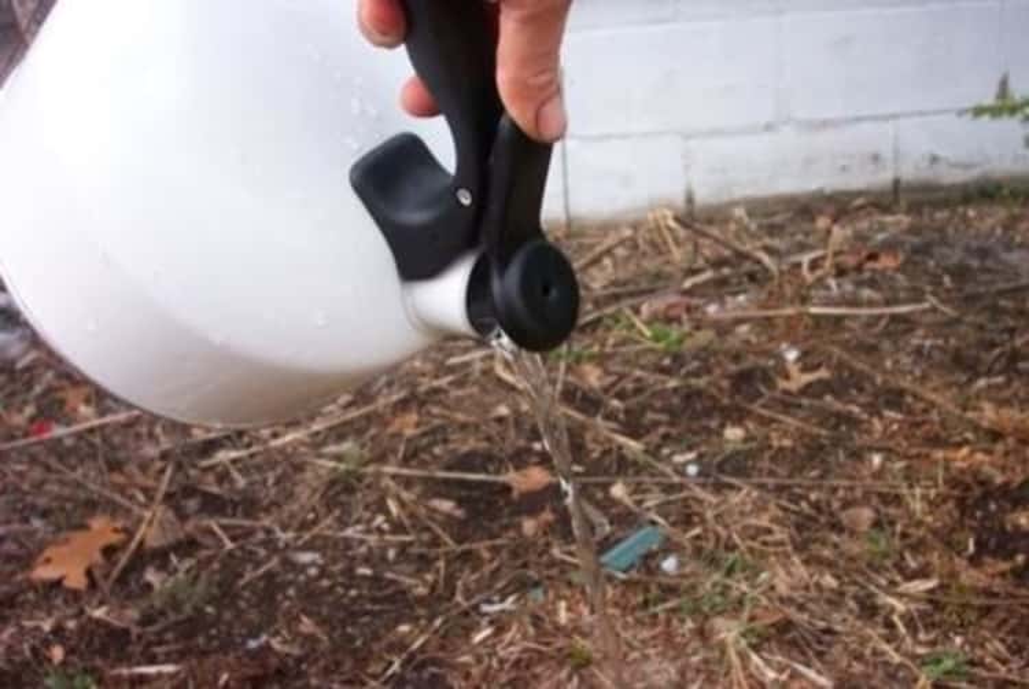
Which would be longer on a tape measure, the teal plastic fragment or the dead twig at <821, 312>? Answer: dead twig
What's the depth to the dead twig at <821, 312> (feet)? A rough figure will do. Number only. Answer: 8
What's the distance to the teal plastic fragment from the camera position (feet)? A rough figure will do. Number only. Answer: 7
